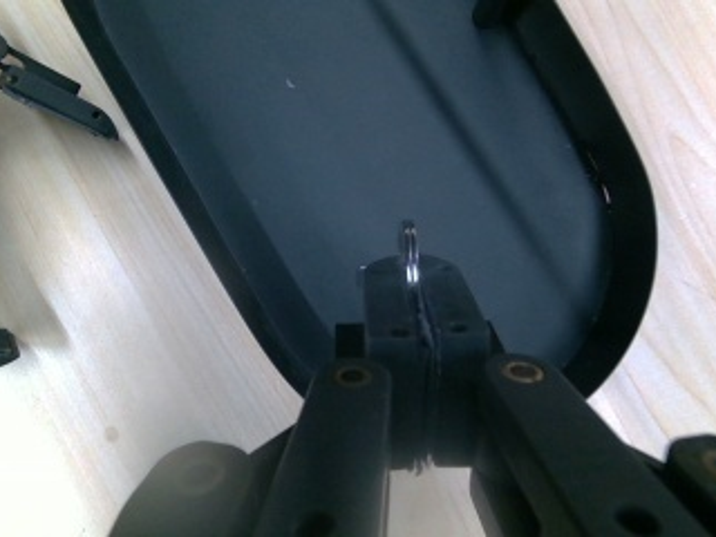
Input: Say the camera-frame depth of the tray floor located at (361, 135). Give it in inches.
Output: 7.9 in
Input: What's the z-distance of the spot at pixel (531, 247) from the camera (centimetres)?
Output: 20.4 cm
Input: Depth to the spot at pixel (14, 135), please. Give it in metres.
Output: 0.205 m
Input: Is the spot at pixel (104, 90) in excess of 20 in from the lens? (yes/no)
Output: no
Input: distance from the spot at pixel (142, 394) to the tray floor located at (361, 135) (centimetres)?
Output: 14.3 cm
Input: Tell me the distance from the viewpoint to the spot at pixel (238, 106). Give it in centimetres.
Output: 20.2 cm
